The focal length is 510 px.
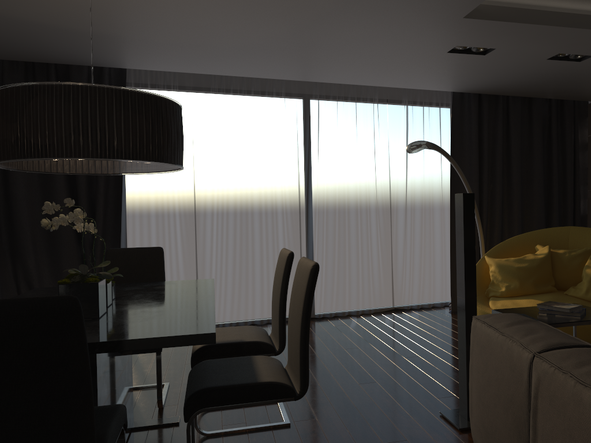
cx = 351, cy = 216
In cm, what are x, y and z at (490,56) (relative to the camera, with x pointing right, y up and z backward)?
(120, 138, -439)

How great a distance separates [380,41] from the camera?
3.94 m

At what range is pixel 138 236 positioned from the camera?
4994mm

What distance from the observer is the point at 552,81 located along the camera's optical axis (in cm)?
528

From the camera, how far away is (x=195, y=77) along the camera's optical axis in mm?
5163

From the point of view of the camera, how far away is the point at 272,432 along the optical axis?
2736 mm

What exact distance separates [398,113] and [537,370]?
4.57m

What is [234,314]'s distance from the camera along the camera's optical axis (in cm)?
528

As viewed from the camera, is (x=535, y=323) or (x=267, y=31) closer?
(x=535, y=323)

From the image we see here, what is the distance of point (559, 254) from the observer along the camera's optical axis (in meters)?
4.42

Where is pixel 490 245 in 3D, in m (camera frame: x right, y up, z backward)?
(1.67, -0.35, -6.09)

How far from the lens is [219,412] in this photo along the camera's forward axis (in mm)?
3024

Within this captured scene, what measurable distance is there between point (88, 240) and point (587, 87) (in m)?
5.38

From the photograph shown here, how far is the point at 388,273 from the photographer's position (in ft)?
19.5

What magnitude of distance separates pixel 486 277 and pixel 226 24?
304 centimetres

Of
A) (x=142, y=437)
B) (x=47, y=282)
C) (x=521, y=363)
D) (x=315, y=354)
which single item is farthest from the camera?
(x=47, y=282)

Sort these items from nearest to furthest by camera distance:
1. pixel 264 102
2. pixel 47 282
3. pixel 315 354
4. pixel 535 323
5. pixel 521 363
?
pixel 521 363, pixel 535 323, pixel 315 354, pixel 47 282, pixel 264 102

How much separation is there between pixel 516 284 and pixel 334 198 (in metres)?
2.22

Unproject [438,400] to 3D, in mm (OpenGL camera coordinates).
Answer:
(539, -1141, -3153)

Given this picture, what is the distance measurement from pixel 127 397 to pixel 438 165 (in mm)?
4395

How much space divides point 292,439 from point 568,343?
1.52 meters

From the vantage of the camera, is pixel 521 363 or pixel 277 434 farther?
pixel 277 434

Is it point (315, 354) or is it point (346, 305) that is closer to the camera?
point (315, 354)
